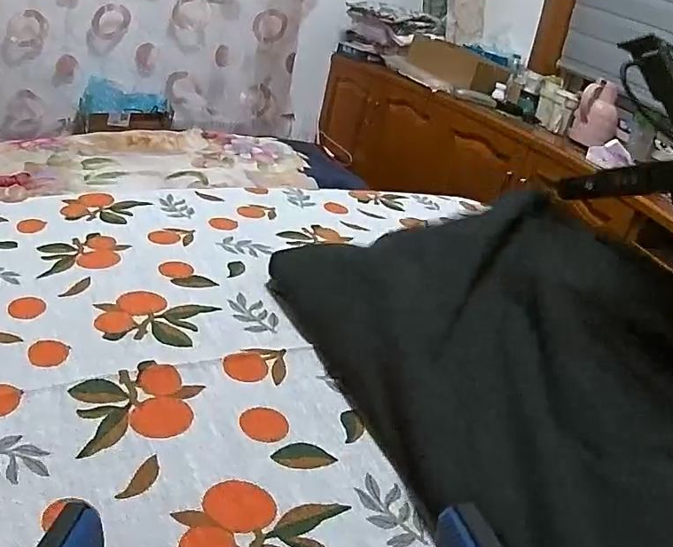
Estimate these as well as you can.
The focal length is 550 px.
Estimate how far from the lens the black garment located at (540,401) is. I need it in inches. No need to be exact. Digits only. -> 10
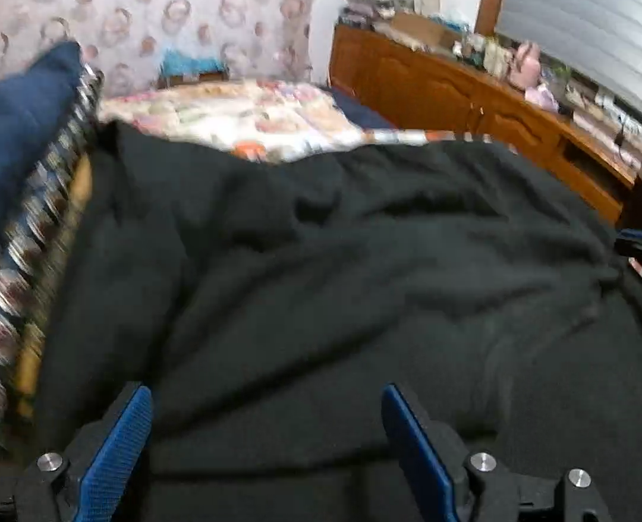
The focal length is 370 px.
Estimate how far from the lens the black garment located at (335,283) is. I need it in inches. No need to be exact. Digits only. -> 8
